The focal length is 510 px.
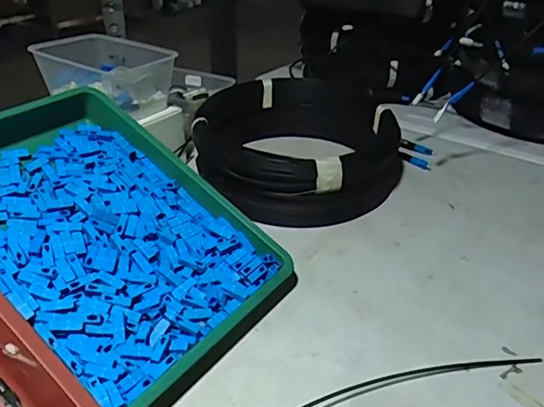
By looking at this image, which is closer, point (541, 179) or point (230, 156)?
point (230, 156)

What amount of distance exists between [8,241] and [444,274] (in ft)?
1.371

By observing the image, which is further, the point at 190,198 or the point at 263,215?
the point at 263,215

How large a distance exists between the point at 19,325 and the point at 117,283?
0.096 metres

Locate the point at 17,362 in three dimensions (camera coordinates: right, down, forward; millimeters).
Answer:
(-192, 121, 380)

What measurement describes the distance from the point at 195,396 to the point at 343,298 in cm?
17.4

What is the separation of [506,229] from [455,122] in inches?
12.57

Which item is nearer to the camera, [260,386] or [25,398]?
[25,398]

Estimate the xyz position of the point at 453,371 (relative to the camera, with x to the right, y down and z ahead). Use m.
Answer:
(0.149, 0.138, 0.415)

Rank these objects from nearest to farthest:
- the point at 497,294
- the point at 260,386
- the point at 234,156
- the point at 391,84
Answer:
the point at 260,386, the point at 497,294, the point at 234,156, the point at 391,84

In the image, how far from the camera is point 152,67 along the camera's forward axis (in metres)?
0.665

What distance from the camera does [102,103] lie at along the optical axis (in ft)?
1.844

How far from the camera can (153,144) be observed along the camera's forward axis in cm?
54.5

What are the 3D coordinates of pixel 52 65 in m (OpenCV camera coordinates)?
(-0.288, -0.182, 0.662)

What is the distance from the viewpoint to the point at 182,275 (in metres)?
0.471

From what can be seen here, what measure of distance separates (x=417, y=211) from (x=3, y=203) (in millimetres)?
456

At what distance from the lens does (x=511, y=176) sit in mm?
697

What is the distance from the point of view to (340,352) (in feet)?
1.442

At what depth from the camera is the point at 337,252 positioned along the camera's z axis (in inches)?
22.11

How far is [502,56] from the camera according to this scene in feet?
2.340

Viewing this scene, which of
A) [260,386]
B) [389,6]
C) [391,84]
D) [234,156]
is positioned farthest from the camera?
[391,84]

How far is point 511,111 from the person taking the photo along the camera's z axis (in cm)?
76.9

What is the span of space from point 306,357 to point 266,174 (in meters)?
0.214
